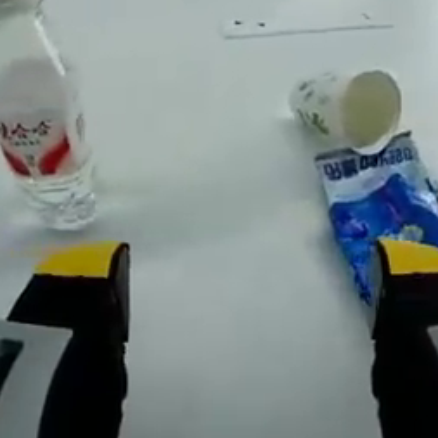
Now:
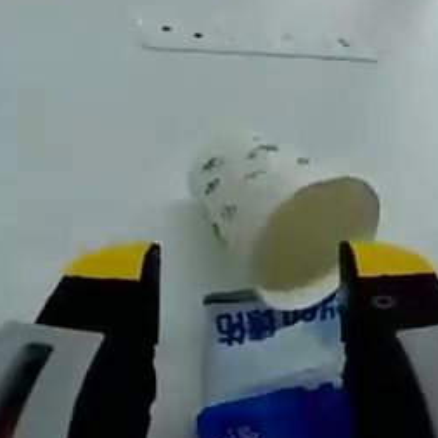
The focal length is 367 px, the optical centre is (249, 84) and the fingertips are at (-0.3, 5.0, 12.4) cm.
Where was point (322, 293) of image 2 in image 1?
[384, 143]
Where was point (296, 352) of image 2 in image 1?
[373, 182]
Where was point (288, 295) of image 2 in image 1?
[366, 148]
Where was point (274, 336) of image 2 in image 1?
[358, 174]
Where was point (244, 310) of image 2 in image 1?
[339, 161]
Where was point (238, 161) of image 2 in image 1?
[322, 78]
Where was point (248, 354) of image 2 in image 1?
[346, 184]
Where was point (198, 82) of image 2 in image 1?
[272, 54]
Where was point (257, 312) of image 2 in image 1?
[346, 161]
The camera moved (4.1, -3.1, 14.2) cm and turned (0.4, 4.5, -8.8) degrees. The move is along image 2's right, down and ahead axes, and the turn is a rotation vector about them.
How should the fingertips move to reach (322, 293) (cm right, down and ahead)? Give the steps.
Match in image 1: (384, 143)
Lens distortion: too large to triangulate
Estimated depth ≈ 15.0 cm
Right of the camera ≈ 3.4 cm
Down from the camera ≈ 9.9 cm
From the fingertips = (right, down, depth) − fingertips = (3.4, 9.9, 15.0) − (-0.3, 5.0, 12.4) = (3.7, 4.9, 2.6) cm
Between the fingers? no
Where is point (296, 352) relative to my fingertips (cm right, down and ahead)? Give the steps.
Match in image 1: (373, 182)
Lens distortion: too large to triangulate
Estimated depth ≈ 13.5 cm
Right of the camera ≈ 2.2 cm
Down from the camera ≈ 12.4 cm
From the fingertips = (right, down, depth) − fingertips = (2.2, 12.4, 13.5) − (-0.3, 5.0, 12.4) = (2.5, 7.4, 1.1) cm
Between the fingers? no
